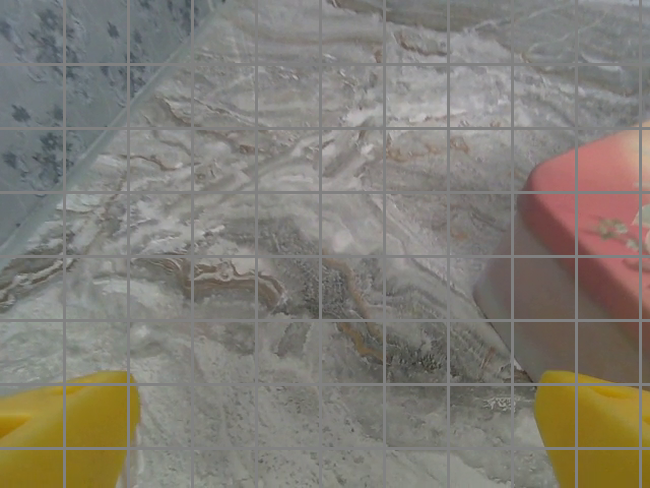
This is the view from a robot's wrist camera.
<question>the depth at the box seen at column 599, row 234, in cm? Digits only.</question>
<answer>12.2</answer>
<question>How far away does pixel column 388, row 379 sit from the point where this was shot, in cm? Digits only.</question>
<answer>18.0</answer>
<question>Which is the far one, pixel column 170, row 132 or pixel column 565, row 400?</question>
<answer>pixel column 170, row 132</answer>
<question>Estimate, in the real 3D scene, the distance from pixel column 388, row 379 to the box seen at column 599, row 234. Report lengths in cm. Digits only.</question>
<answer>10.3</answer>
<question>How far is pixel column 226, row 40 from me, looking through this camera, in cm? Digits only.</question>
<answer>34.1</answer>
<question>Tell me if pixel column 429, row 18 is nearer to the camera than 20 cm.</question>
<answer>No</answer>
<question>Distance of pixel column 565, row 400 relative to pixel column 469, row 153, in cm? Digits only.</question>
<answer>20.1</answer>
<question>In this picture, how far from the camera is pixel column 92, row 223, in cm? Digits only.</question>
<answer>23.3</answer>
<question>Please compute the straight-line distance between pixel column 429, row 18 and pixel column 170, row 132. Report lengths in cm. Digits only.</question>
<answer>24.5</answer>
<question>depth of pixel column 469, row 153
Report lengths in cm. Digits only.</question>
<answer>25.6</answer>
